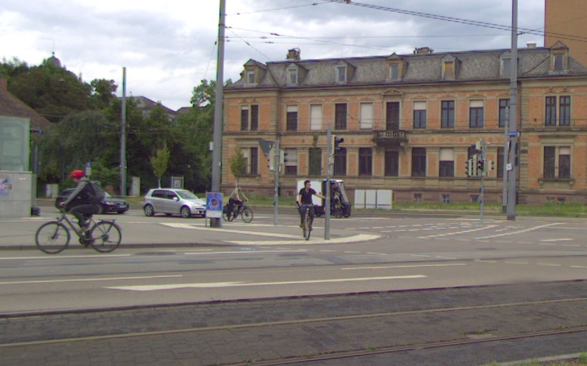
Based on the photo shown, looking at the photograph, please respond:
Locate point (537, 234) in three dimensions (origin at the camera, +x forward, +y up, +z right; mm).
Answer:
(19505, -1612, 7996)

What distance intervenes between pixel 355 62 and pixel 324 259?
5061 cm

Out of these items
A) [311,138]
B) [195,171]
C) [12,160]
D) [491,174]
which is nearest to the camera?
[12,160]

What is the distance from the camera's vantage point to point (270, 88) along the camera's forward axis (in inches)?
2431

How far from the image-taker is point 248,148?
63104 millimetres

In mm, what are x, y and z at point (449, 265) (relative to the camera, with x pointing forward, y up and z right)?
(11260, -1480, 2904)

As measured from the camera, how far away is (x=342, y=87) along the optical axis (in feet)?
194

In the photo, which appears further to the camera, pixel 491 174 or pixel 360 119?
pixel 360 119

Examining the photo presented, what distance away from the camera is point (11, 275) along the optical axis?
33.8 ft

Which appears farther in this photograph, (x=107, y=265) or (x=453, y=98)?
(x=453, y=98)

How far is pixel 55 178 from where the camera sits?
218ft

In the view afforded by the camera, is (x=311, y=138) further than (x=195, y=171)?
No

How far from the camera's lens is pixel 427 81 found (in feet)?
182

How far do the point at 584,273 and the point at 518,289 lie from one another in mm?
2235

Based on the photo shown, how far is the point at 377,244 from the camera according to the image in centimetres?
1590

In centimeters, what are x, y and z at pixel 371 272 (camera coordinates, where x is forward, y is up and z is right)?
(1035, -146, 134)

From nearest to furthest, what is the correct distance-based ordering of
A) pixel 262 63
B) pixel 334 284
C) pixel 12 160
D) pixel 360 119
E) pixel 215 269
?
pixel 334 284 < pixel 215 269 < pixel 12 160 < pixel 360 119 < pixel 262 63

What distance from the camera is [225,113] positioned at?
6395cm

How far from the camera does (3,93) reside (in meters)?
77.2

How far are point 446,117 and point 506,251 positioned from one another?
42.6 m

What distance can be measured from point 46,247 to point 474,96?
45.6 meters

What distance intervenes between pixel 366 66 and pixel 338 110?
5.03 meters

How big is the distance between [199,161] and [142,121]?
10.8 meters
